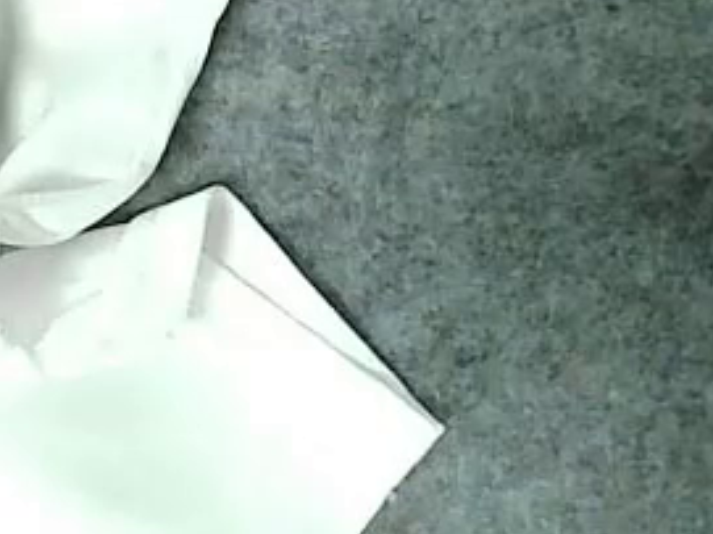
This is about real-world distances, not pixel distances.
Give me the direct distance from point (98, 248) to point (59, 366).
about 2.6 centimeters

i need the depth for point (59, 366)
about 21.4 centimeters

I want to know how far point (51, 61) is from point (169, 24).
about 2.5 centimeters

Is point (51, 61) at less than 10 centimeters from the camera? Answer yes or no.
no

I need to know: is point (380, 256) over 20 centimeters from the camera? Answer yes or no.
yes

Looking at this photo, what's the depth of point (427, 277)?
about 25.0 centimeters

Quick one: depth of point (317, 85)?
about 25.1 centimeters

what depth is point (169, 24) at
about 23.4 centimeters

